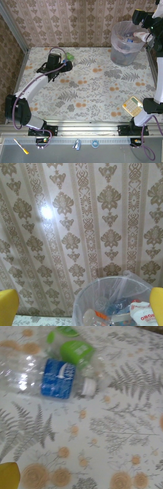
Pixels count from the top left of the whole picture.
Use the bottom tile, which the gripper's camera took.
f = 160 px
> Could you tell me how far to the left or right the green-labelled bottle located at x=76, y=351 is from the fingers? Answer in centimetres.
left: 3.3 centimetres
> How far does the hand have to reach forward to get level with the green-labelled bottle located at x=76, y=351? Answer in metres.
0.220 metres
